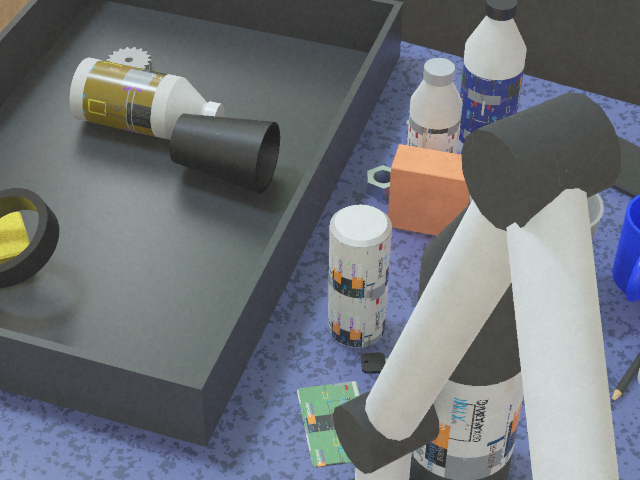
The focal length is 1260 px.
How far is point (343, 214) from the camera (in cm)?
107.7
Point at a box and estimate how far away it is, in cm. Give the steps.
Location: (426, 189)
Opposite edges: (422, 232), (436, 151)
Span in the image = sqrt((436 - 422)**2 + (232 - 151)**2) = 82 px
True span ~ 8.4 cm
Depth = focal length * true span / span in the image = 1260 * 8.4 / 82 = 129.1 cm
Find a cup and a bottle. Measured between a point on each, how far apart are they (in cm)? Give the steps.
Cup: at (227, 148), depth ~ 125.4 cm
Bottle: at (134, 98), depth ~ 131.6 cm
Difference across the image ~ 11.7 cm
Depth difference = 131.6 - 125.4 = 6.2 cm
Total distance = sqrt(difference across the image**2 + depth difference**2) = sqrt(11.7**2 + 6.2**2) = 13.2 cm
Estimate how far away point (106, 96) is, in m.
1.32
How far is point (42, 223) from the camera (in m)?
1.14
